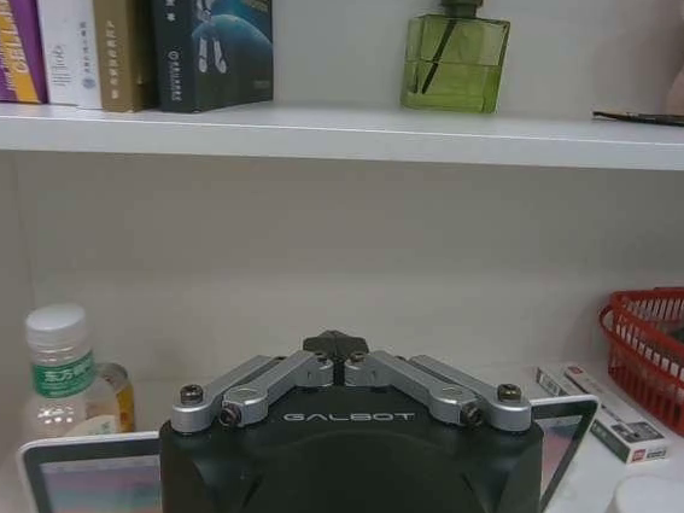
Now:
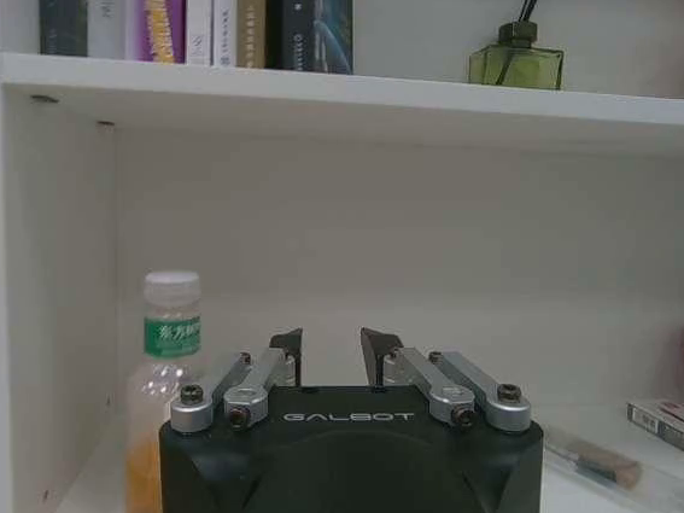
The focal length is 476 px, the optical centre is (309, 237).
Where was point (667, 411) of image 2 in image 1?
[570, 377]
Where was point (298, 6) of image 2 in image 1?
[171, 16]
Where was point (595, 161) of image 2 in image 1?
hidden
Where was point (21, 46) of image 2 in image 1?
out of view
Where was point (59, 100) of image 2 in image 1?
out of view
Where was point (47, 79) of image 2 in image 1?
out of view
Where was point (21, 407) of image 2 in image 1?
out of view
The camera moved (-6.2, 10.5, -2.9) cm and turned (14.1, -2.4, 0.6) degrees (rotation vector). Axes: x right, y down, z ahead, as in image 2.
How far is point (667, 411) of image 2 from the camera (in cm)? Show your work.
Same point in image 1: (570, 377)
Lens distortion: small
With the camera's turn undone = (570, 377) rotated by (-14.1, 2.4, -0.6) degrees = (631, 520)
Parallax in y = 520 - 411 = 109 px
Pixels from centre = 520 - 237 = 283 px
Depth = (focal length · move down - pixels from centre · move ahead) / parallax = (476 · 10.5 - 283 · (-2.9)) / 109 = (4998 - (-820.7)) / 109 = 5818.7 / 109 = 53.4 cm
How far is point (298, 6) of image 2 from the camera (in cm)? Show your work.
Same point in image 1: (171, 16)
Lens distortion: small
With the camera's turn undone = (171, 16) rotated by (-14.1, 2.4, -0.6) degrees = (200, 149)
Parallax in y = 149 - 6 = 143 px
Pixels from centre = 149 - 237 = -88 px
Depth = (focal length · move down - pixels from centre · move ahead) / parallax = (476 · 10.5 - (-88) · (-2.9)) / 143 = (4998 - 255.2) / 143 = 4742.8 / 143 = 33.2 cm
